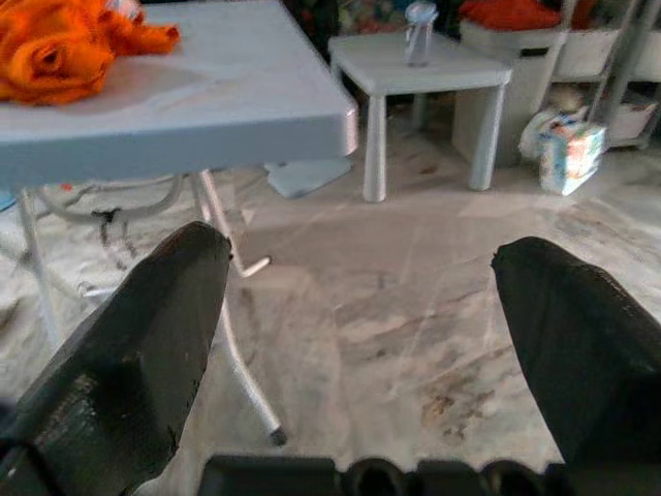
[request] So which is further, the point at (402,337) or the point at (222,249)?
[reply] the point at (402,337)
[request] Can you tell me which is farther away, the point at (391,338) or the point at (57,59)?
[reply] the point at (391,338)
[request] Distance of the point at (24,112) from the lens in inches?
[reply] ~14.9 inches
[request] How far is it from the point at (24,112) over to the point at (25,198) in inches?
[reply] ~20.1 inches
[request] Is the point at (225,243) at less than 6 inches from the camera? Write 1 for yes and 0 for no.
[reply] 1
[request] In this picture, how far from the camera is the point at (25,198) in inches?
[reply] ~31.1 inches
